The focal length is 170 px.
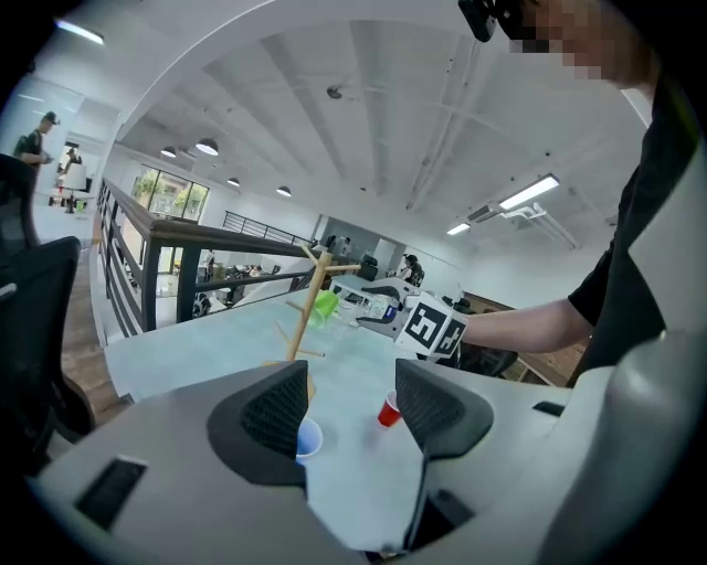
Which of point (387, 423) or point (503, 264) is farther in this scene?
point (503, 264)

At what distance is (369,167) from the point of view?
4142 millimetres

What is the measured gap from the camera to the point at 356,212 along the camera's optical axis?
562.8 cm

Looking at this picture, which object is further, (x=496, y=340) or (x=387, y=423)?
(x=387, y=423)

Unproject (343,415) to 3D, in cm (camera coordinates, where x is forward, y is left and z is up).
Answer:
(34.0, 2.3, -33.3)

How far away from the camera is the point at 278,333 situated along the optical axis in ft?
1.85

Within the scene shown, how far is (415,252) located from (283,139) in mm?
5357

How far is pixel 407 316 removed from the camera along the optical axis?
28.3cm

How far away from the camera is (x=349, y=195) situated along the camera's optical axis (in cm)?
558.5

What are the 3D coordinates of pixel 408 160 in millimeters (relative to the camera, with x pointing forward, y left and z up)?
(3279, -1274, 2706)

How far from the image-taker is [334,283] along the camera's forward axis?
2.18 m

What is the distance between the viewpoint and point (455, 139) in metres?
2.12

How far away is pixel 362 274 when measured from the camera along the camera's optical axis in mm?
4041

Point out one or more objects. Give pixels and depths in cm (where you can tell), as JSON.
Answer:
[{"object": "blue cup", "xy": [308, 441]}, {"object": "red cup", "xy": [387, 411], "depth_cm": 34.6}]

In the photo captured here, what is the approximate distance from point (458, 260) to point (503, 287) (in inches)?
79.47

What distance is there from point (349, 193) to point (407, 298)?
6113 mm

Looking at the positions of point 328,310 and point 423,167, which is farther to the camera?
point 423,167

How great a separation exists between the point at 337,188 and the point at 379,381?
6248mm
